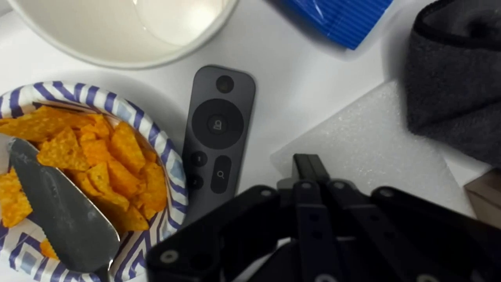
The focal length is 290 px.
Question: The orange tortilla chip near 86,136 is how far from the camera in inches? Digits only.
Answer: 8.3

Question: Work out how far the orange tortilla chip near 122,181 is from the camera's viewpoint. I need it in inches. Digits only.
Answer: 8.2

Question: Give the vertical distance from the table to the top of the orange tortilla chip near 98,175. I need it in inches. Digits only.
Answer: 1.1

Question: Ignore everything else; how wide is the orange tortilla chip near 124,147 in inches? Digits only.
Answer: 1.2

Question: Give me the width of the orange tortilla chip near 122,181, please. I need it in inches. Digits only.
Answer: 1.0

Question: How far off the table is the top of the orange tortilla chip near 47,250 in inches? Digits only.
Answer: 1.0

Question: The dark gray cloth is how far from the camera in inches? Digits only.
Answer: 7.4

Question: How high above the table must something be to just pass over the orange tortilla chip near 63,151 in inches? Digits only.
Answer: 1.2

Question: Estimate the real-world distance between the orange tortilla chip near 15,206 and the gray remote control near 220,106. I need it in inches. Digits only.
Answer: 6.5

